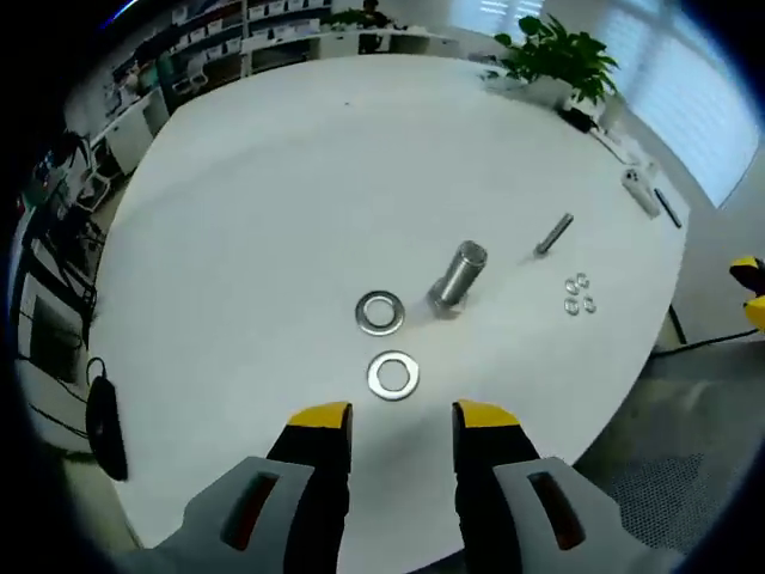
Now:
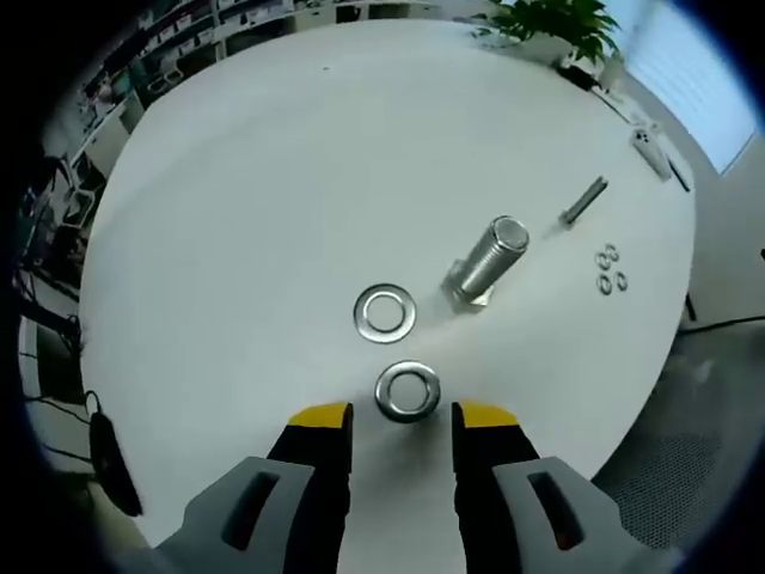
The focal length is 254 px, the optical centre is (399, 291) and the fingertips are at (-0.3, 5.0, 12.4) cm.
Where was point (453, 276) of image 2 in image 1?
[435, 290]
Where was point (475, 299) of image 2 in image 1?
[451, 306]
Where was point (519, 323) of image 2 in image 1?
[489, 331]
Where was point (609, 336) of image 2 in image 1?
[574, 351]
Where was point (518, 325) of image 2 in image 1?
[488, 332]
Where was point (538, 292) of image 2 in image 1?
[508, 308]
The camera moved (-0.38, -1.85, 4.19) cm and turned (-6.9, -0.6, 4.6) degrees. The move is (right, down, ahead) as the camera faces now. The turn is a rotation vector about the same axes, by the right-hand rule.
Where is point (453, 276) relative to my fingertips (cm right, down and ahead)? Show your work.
Same point in image 1: (435, 290)
Lens distortion: small
Without the rotation = (435, 290) rotated by (6.9, 0.6, -4.6) degrees = (437, 256)
Shift in y = 256 − 276 = -20 px
Pixels from centre = 256 − 291 = -35 px
Depth = (focal length × move down − pixels from centre × move ahead) ÷ shift = (254 × (-1.85) − (-35) × 4.19) ÷ (-20) = (-469.9 − (-146.65)) ÷ (-20) = -323.25 ÷ (-20) = 16.2 cm
Right of the camera = (x − centre x) × depth ÷ focal length = (453 − 399) × 16.2 ÷ 254 = 3.4 cm
Down from the camera = (y − centre y) × depth ÷ focal length = (276 − 291) × 16.2 ÷ 254 = -1.0 cm
From the fingertips = (right, down, depth) − fingertips = (3.4, -1.0, 16.2) − (-0.3, 5.0, 12.4) = (3.7, -6.0, 3.8) cm
Between the fingers? no
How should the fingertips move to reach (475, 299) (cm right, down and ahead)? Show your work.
Same point in image 1: (451, 306)
Lens distortion: small
Without the rotation = (451, 306) rotated by (6.9, 0.6, -4.6) degrees = (454, 271)
Shift in y = 271 − 299 = -28 px
Pixels from centre = 271 − 291 = -20 px
Depth = (focal length × move down − pixels from centre × move ahead) ÷ shift = (254 × (-1.85) − (-20) × 4.19) ÷ (-28) = (-469.9 − (-83.8)) ÷ (-28) = -386.1 ÷ (-28) = 13.8 cm
Right of the camera = (x − centre x) × depth ÷ focal length = (475 − 399) × 13.8 ÷ 254 = 4.1 cm
Down from the camera = (y − centre y) × depth ÷ focal length = (299 − 291) × 13.8 ÷ 254 = 0.4 cm
From the fingertips = (right, down, depth) − fingertips = (4.1, 0.4, 13.8) − (-0.3, 5.0, 12.4) = (4.4, -4.6, 1.4) cm
Between the fingers? no
